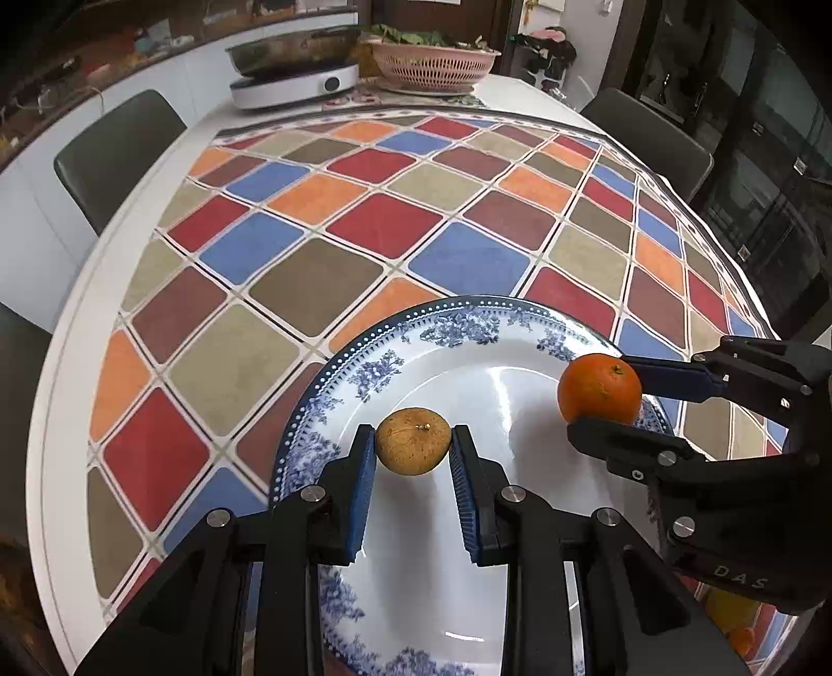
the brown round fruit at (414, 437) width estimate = 25 mm
